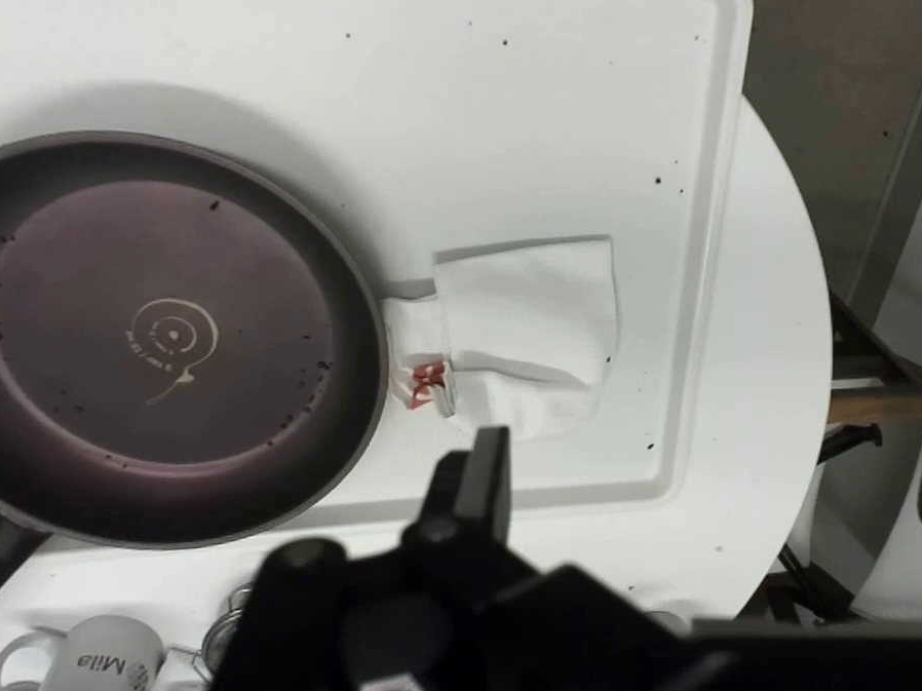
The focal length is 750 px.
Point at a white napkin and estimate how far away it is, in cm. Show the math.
Position in the image: (504, 342)
Endpoints: (493, 254), (515, 438)
Apparent size = sqrt((515 - 493)^2 + (438 - 254)^2) = 185 px
Physical size ≈ 15.2 cm
Depth = focal length * physical size / apparent size = 750 * 15.2 / 185 = 61.6 cm
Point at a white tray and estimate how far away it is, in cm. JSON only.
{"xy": [482, 121], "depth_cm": 53.4}
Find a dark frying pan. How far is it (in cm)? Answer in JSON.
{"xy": [153, 362], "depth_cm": 55.8}
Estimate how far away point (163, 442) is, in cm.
58.7
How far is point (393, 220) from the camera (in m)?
0.55
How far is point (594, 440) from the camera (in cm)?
67.6
